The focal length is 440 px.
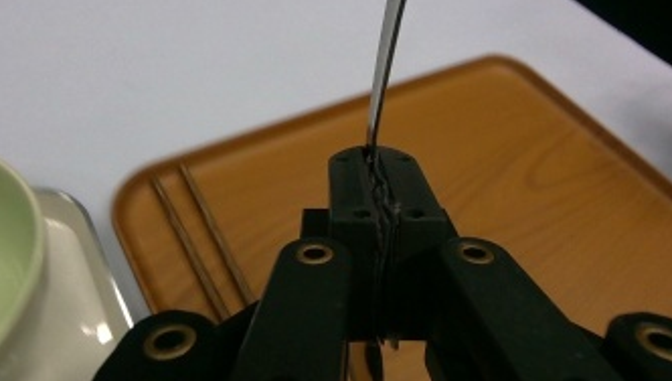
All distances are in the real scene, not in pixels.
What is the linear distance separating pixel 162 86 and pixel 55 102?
0.068m

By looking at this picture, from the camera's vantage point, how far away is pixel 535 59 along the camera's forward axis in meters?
0.450

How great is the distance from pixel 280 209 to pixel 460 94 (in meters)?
0.206

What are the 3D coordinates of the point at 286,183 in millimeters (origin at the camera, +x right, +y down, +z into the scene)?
(-31, -5, 276)

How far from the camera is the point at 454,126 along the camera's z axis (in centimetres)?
35.0

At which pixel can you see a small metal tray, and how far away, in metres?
(81, 300), 0.211 metres

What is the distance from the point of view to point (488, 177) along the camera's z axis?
32.3 centimetres

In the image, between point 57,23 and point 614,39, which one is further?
point 614,39

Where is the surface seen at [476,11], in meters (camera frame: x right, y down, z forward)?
(0.159, -0.203, 0.489)

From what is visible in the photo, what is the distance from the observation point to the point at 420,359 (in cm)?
23.0

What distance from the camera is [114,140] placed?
0.881 feet

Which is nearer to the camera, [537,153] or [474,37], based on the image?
[537,153]

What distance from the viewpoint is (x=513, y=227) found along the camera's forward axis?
298 millimetres

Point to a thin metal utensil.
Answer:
(391, 39)

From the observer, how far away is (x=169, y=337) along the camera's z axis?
0.195ft

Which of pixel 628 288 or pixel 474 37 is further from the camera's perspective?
pixel 474 37

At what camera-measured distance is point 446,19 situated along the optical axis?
460mm

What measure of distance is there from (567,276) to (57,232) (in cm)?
30.2

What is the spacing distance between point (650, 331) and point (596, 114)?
418 millimetres
